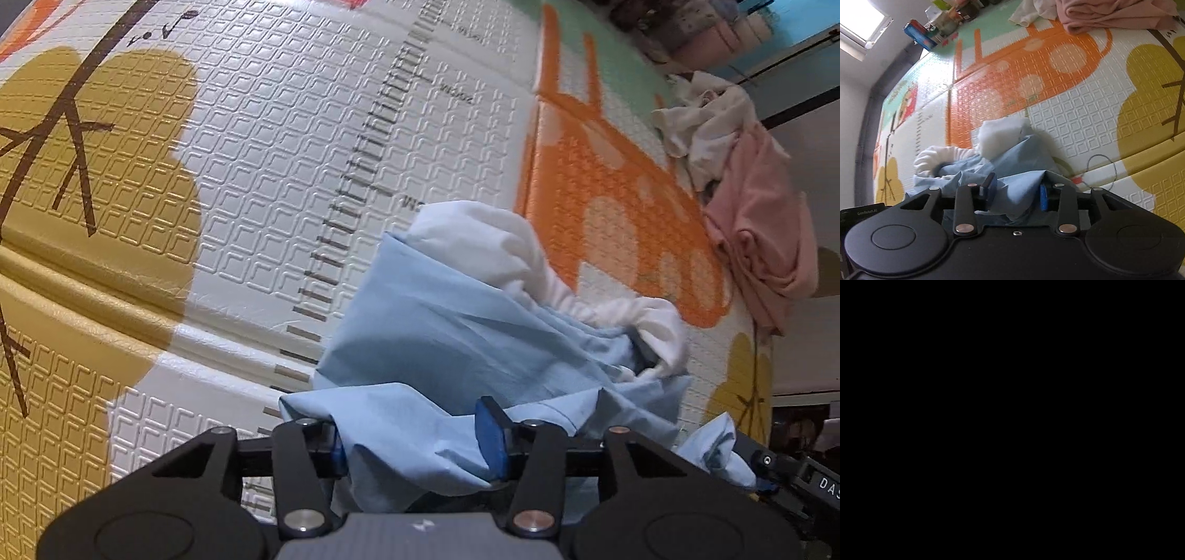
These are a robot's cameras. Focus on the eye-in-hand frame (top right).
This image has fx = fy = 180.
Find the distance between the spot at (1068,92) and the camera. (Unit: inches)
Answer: 10 inches.
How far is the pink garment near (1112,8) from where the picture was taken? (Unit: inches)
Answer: 8 inches.
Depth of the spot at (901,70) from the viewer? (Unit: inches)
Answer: 51 inches.
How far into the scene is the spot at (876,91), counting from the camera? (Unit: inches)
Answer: 54 inches.
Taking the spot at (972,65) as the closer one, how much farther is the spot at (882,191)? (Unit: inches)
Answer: 3 inches.
